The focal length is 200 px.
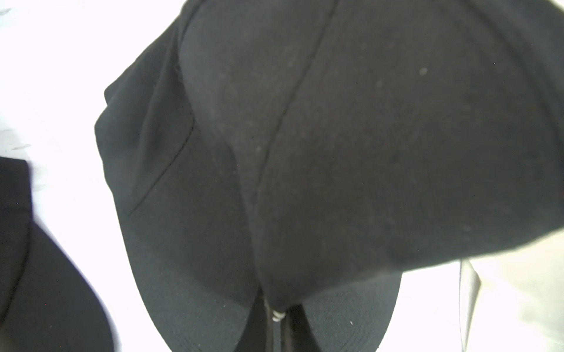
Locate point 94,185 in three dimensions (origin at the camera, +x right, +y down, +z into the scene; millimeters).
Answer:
(-140, 10, 150)

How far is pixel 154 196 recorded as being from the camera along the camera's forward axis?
0.13 metres

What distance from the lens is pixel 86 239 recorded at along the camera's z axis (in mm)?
148

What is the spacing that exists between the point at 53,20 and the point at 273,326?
264 mm

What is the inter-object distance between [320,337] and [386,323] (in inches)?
2.06

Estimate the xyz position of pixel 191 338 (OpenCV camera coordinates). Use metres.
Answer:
(-0.054, 0.095, 0.120)

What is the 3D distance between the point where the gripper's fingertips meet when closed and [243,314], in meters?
0.04

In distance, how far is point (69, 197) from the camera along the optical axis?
0.491 feet

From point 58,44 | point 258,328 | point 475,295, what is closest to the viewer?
point 258,328

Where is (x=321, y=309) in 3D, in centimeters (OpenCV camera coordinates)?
(2.5, 7.7, 11.8)

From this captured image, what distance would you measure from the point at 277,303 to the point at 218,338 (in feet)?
0.24

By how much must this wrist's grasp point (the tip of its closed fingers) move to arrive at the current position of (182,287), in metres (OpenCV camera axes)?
(-0.061, 0.017, 0.028)

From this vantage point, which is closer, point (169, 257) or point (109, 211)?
point (169, 257)

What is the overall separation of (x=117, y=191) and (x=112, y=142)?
0.112ft

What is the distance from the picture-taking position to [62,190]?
0.15 meters

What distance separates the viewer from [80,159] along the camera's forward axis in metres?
0.15

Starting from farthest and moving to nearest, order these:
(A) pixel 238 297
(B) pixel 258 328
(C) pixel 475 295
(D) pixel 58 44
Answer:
(D) pixel 58 44 → (C) pixel 475 295 → (A) pixel 238 297 → (B) pixel 258 328

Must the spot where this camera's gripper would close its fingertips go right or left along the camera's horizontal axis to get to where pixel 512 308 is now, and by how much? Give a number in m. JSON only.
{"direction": "right", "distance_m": 0.146}

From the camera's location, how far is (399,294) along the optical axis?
14.4cm

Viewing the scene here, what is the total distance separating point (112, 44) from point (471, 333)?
0.33 m

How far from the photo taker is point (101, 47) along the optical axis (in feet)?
0.52

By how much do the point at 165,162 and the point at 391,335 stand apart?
196mm

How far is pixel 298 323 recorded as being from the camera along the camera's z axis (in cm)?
6.4

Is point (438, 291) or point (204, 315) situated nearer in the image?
point (204, 315)

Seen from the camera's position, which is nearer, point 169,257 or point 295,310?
point 295,310

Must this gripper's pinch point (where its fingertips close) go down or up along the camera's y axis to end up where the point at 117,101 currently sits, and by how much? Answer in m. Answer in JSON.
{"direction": "up", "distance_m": 0.100}

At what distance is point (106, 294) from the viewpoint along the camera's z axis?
14.5cm
